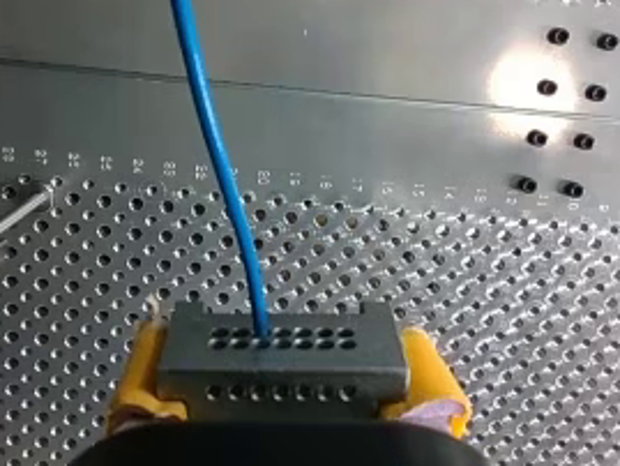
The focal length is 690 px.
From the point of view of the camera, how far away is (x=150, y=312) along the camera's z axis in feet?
1.51

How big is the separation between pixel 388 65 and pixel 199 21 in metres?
0.12

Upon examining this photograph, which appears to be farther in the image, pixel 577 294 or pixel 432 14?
pixel 577 294

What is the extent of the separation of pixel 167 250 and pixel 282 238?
76 millimetres

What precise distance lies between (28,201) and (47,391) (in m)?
0.15

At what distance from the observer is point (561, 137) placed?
445mm

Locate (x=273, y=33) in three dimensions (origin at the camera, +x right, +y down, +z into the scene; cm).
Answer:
(-2.2, -11.9, 41.6)

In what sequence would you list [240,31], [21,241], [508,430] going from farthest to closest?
[508,430] → [21,241] → [240,31]

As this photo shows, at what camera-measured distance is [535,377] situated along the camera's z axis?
1.625ft

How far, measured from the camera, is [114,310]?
459 mm

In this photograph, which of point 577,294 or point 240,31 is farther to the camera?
point 577,294

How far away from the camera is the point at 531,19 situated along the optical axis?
423 millimetres

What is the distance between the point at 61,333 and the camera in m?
0.46

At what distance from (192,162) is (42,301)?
0.14 meters

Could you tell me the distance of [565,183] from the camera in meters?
0.45

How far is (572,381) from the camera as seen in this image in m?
0.49

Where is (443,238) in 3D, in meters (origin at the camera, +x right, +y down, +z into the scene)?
(0.087, 0.004, 0.459)

